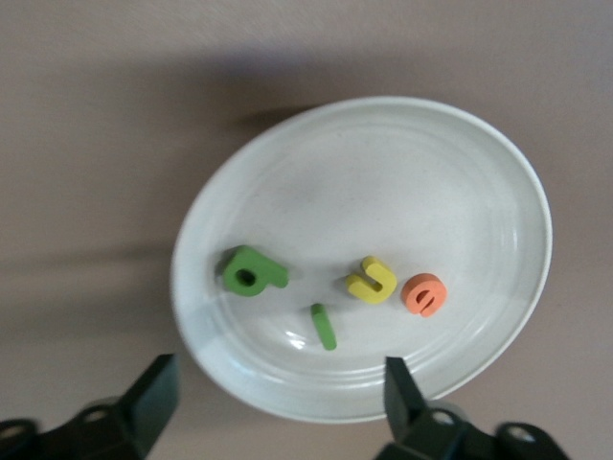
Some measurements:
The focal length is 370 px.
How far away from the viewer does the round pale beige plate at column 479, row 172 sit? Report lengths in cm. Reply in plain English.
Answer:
Approximately 18.7 centimeters.
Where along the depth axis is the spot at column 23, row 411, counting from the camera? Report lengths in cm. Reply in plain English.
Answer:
Maybe 24.3 centimeters.
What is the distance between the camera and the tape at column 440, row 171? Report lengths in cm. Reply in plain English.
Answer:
I'd need a view that shows the tape, and this one doesn't.
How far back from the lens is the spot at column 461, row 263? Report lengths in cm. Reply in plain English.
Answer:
The depth is 21.5 centimeters.
